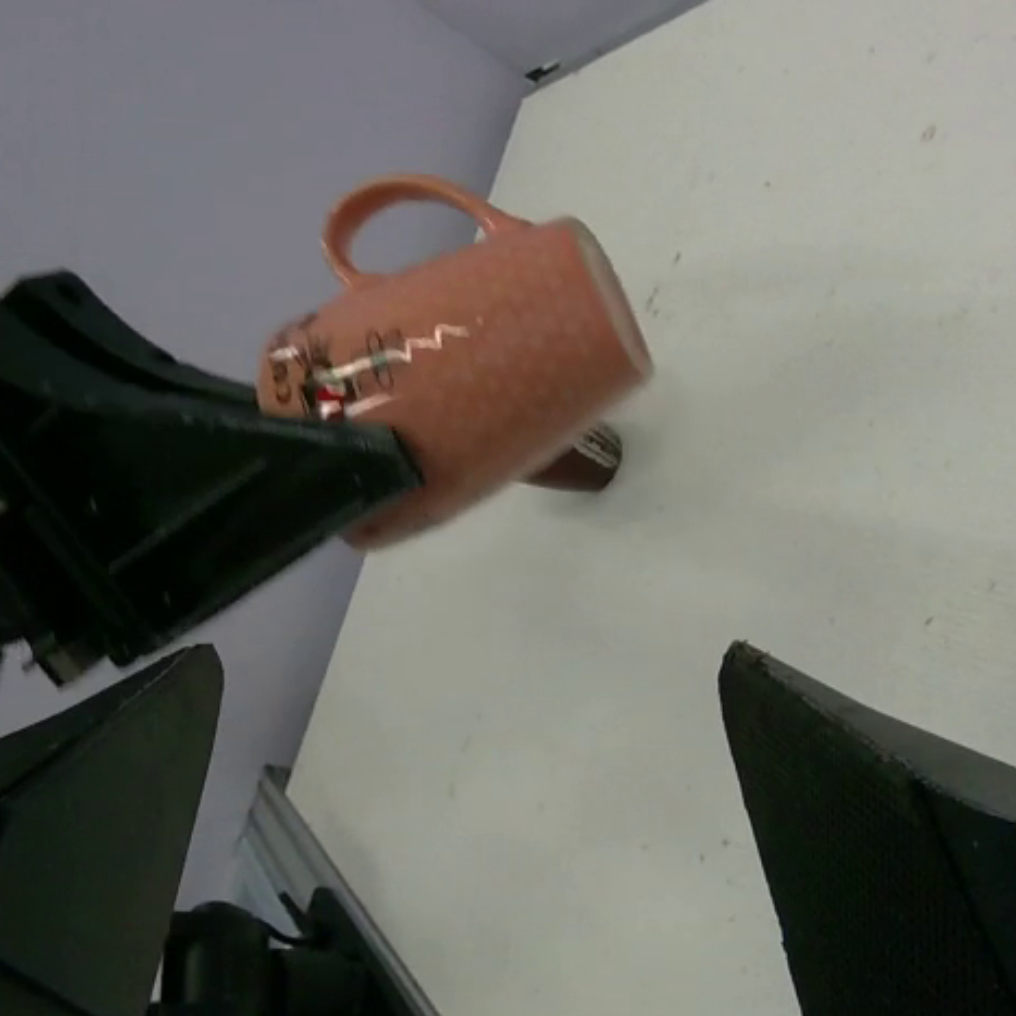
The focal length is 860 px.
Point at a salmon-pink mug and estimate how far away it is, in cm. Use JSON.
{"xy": [492, 349], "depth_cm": 19.5}
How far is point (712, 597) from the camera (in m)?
0.434
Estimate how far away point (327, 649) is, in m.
0.857
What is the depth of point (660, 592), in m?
0.466
